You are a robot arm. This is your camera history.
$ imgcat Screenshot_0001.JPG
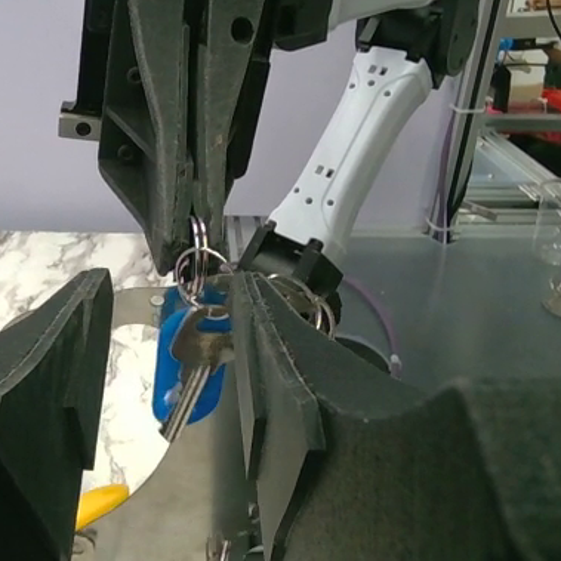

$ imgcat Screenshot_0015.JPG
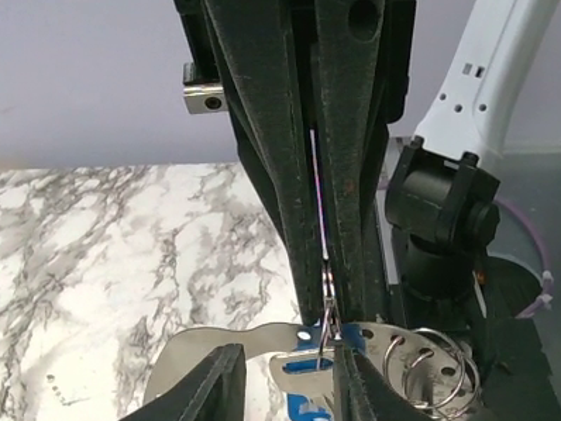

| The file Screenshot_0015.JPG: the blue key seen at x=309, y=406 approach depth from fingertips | 0.5 cm. |
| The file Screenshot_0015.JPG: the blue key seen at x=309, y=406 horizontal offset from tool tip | Right: 0.5 cm. |
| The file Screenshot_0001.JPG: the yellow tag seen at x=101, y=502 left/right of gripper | Left. |
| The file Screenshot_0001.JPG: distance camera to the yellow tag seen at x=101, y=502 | 43.4 cm. |
